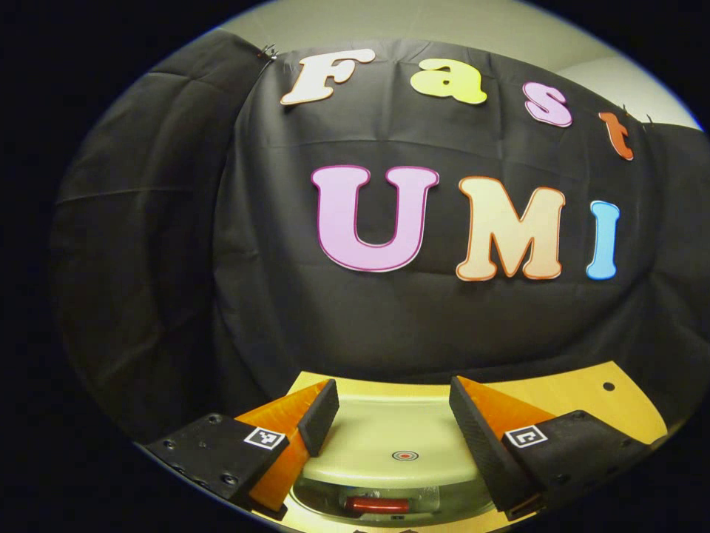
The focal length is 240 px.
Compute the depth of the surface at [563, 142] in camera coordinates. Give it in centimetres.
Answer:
37.2 cm
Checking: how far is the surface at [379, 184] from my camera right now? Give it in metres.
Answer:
0.516 m
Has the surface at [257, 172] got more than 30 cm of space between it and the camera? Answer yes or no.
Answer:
yes
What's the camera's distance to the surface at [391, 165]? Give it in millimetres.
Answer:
498 mm
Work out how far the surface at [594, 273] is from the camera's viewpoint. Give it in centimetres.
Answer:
41.3 cm
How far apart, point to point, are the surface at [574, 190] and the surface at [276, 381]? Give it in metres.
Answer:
1.224 m
